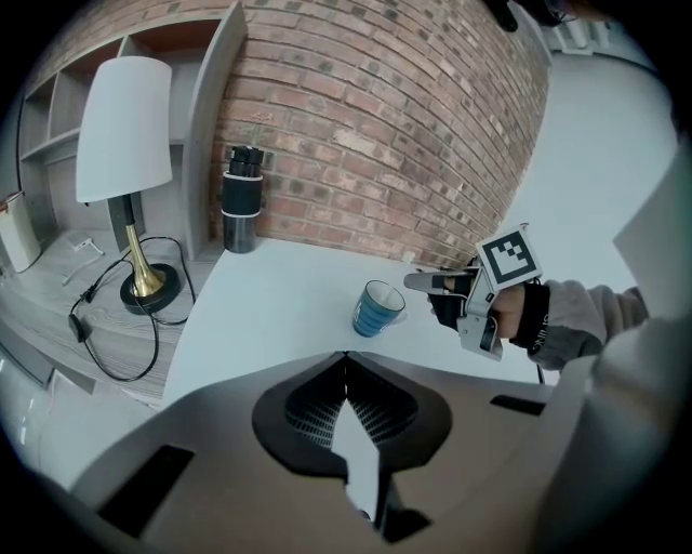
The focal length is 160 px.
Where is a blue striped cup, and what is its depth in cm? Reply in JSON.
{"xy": [376, 310], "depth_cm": 25.1}
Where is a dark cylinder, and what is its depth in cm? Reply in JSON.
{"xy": [241, 200], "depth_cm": 29.6}
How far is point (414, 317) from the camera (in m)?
0.426
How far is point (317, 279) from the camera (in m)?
0.410
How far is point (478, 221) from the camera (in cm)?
68.1
